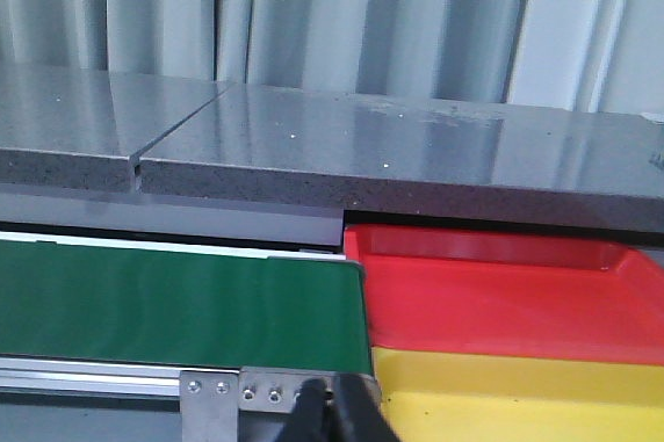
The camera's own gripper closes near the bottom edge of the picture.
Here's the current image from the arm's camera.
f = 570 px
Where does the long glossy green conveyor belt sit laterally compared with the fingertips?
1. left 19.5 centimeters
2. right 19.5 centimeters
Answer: 1. left 19.5 centimeters
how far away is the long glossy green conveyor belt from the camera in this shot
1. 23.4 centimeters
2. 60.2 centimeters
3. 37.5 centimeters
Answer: 3. 37.5 centimeters
